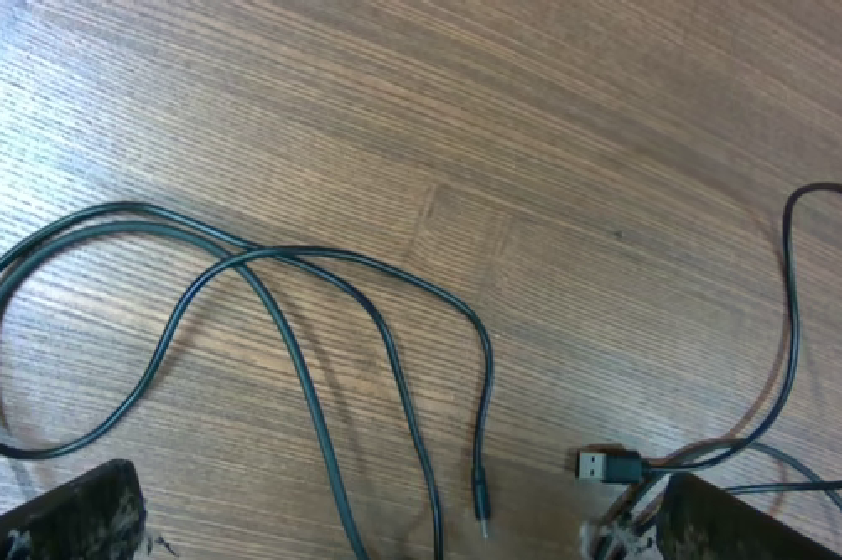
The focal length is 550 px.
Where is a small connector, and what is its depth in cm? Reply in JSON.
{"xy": [618, 466], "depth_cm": 24.6}
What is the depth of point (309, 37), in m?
0.217
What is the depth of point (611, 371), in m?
0.252
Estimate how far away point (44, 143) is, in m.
0.195
